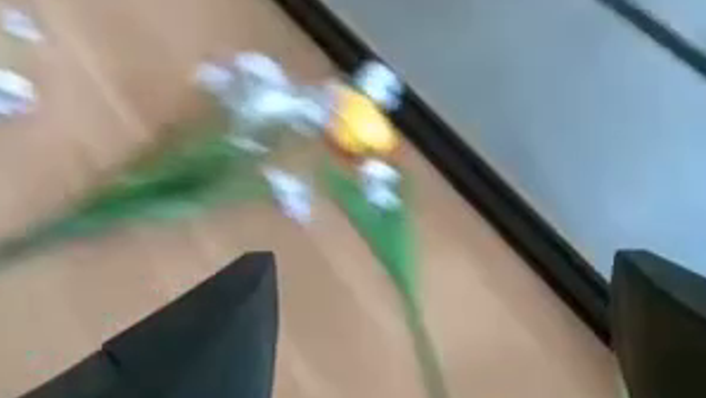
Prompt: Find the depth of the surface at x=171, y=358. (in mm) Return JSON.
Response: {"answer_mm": 73}

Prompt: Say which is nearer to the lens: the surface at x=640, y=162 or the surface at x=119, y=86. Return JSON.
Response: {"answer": "surface at x=119, y=86"}

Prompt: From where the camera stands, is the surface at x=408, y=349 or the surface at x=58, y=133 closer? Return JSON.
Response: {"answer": "surface at x=408, y=349"}

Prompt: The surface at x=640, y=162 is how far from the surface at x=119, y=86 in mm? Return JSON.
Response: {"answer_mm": 1347}

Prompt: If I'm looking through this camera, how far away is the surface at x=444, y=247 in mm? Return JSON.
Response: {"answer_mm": 480}

